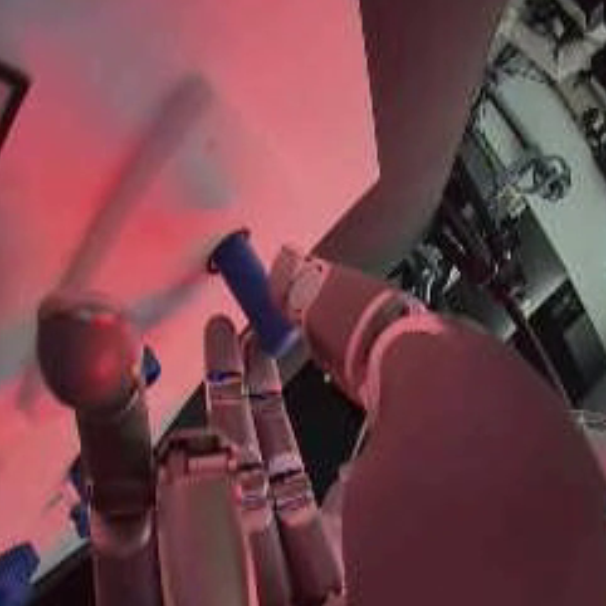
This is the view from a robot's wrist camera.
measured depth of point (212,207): 12.2cm.
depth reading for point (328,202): 20.4cm.
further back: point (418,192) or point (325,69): Point (418,192).
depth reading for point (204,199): 11.7cm.
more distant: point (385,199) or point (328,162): Point (385,199).
